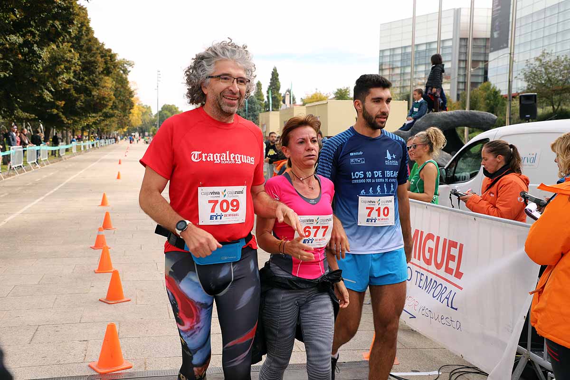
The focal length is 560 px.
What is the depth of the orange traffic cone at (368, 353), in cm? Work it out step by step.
Edges: (372, 335), (399, 364)
Real size ≈ 34.1 cm
Size in pixels = √((399 - 372)² + (364 - 335)²) = 40 px
Depth = focal length · real size / size in pixels = 560 · 34.1 / 40 = 477.4 cm
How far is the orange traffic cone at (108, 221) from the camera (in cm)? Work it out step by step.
Edges: (106, 211), (112, 229)
Real size ≈ 39.6 cm
Size in pixels = √((112 - 106)² + (229 - 211)²) = 19 px
Depth = focal length · real size / size in pixels = 560 · 39.6 / 19 = 1167.2 cm
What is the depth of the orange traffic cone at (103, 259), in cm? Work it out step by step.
Edges: (108, 246), (98, 273)
Real size ≈ 40.0 cm
Size in pixels = √((108 - 98)² + (273 - 246)²) = 29 px
Depth = focal length · real size / size in pixels = 560 · 40.0 / 29 = 772.4 cm
